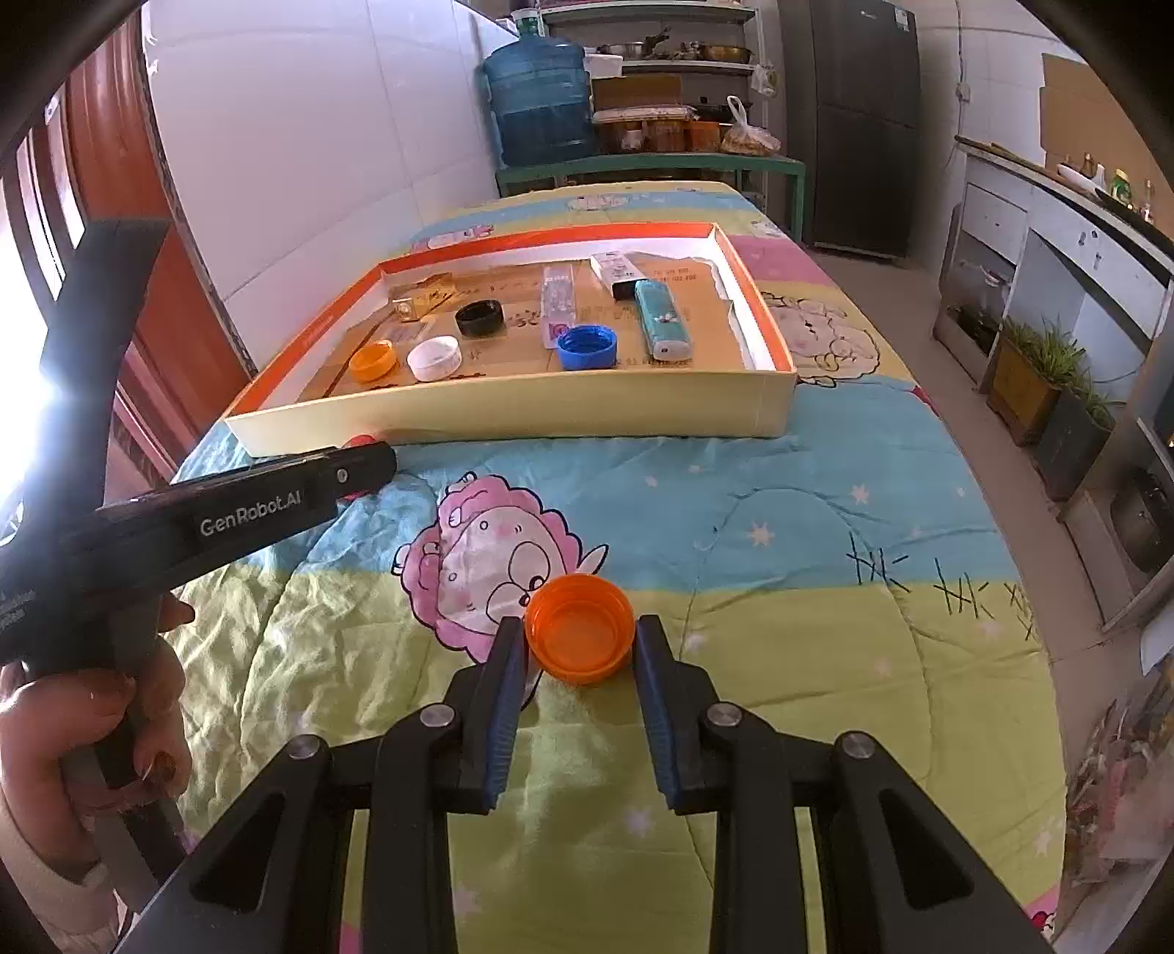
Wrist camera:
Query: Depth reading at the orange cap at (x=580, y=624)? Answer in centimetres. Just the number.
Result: 12.1
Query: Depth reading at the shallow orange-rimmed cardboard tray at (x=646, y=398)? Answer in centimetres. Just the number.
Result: 17.2
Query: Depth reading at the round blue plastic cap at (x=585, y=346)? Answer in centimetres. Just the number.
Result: 22.6
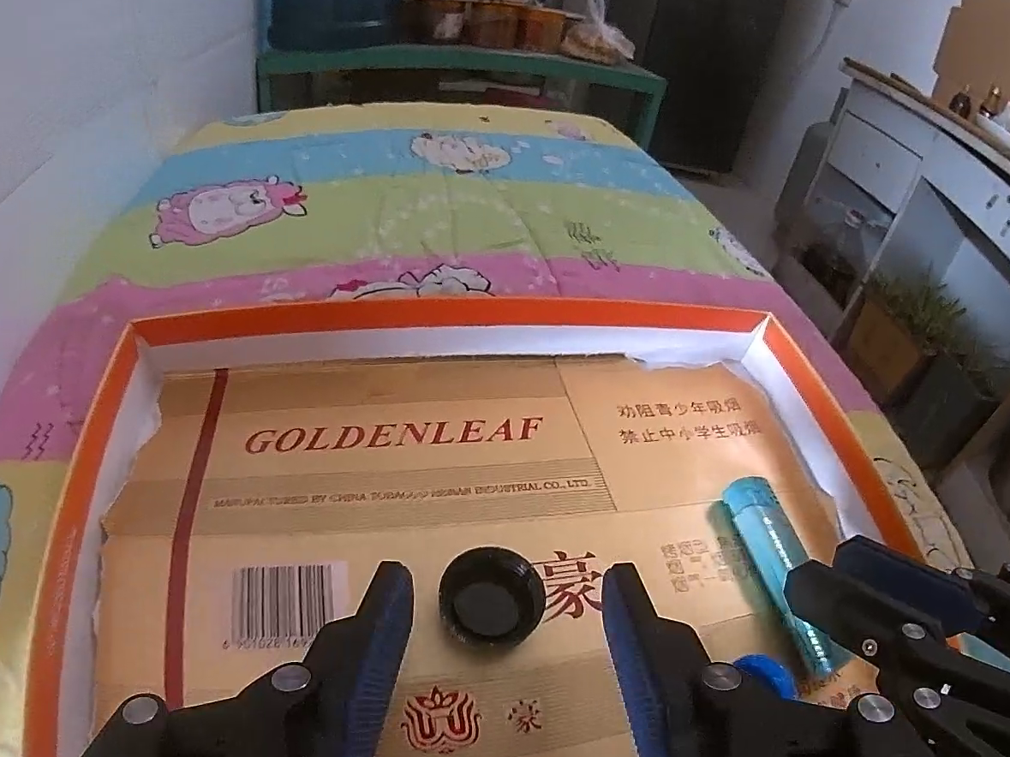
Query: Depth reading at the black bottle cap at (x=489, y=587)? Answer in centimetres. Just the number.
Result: 14.8
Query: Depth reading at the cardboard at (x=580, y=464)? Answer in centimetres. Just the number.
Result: 19.8
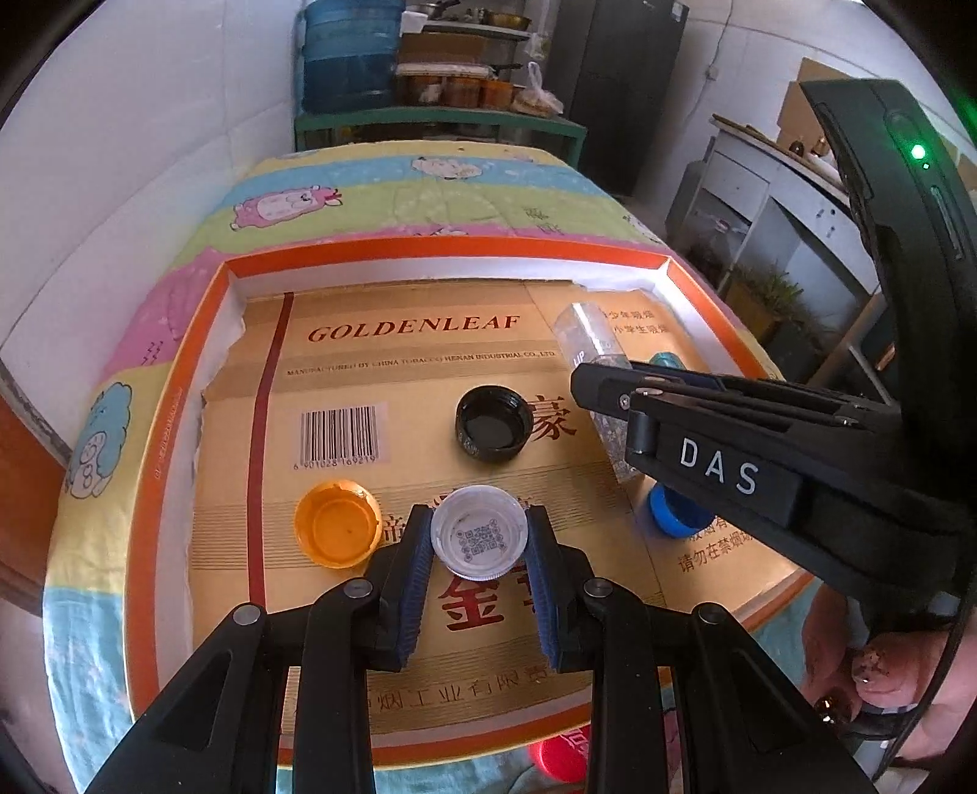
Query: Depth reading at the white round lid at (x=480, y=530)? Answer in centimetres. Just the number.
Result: 12.3
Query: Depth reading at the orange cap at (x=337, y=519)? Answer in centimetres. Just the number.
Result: 11.7
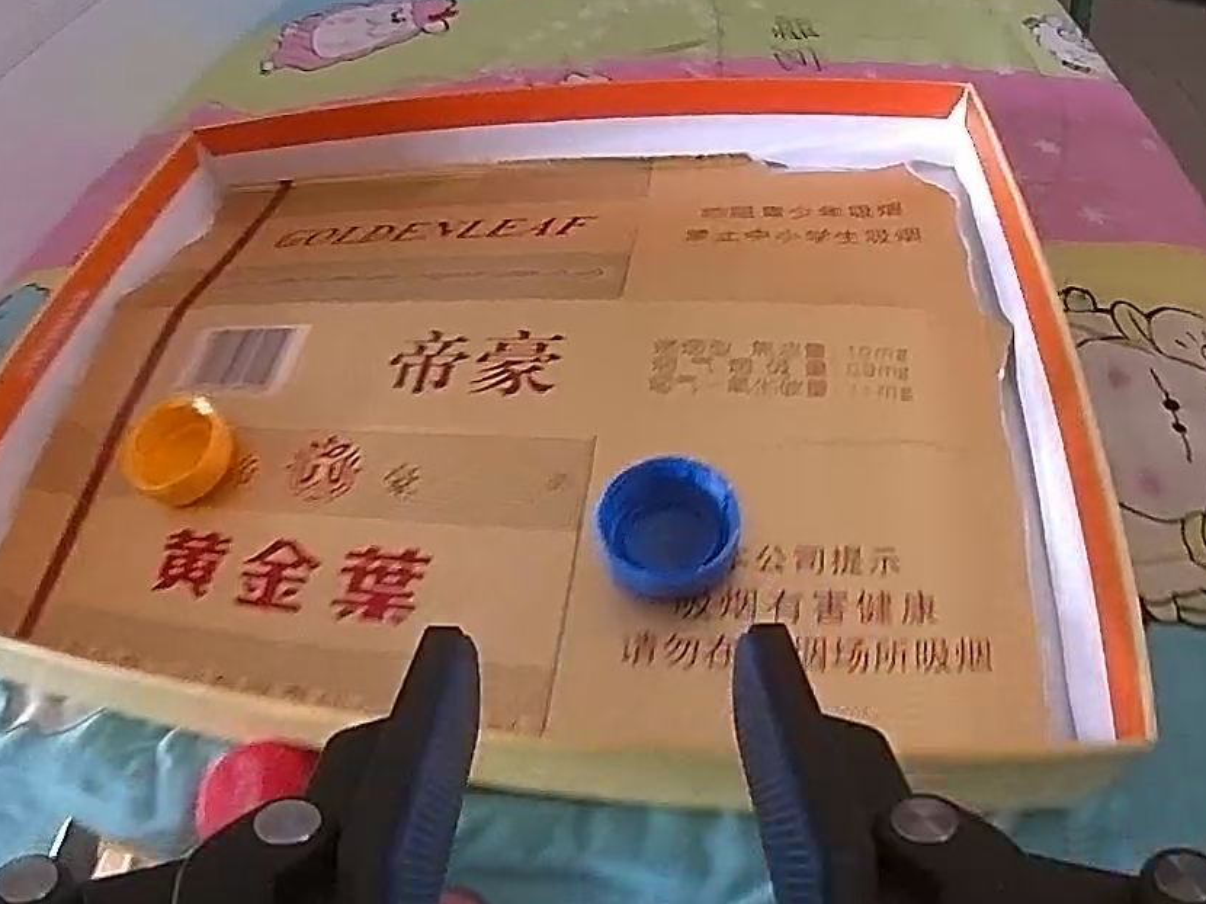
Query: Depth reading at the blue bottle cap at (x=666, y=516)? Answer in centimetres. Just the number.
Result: 19.9
